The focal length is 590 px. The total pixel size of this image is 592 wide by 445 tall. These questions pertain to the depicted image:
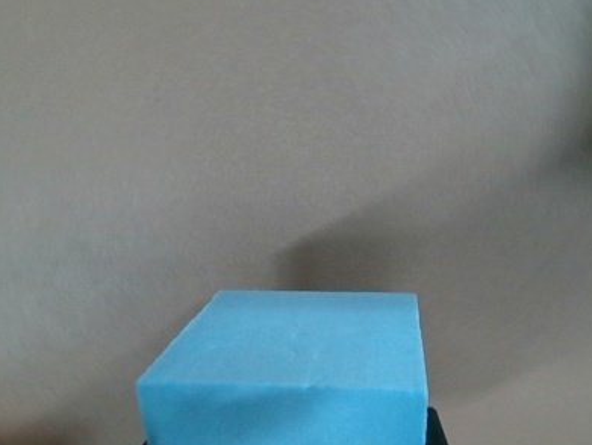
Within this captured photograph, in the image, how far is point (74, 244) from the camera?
0.706 ft

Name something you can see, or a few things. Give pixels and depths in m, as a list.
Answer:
- light blue block (282, 436): 0.122 m

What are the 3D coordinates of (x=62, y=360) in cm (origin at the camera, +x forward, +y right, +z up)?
(22.3, -8.6, -5.1)

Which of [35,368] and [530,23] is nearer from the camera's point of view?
[530,23]

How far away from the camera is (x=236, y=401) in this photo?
0.12 meters

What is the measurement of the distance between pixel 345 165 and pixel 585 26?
9.2cm

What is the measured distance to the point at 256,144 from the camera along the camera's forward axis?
204 millimetres

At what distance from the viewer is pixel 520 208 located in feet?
0.65

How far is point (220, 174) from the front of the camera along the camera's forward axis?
206 millimetres

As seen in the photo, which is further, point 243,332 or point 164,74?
point 164,74

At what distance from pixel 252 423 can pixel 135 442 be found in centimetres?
12.2

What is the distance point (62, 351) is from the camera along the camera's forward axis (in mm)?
222

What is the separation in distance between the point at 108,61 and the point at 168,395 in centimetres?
12.7

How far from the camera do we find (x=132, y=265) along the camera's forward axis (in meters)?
0.21

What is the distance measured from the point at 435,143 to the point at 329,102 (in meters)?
0.04

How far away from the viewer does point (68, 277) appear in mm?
218

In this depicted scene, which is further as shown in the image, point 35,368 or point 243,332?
point 35,368

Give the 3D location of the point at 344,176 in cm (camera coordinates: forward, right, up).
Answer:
(20.2, 1.7, 1.6)
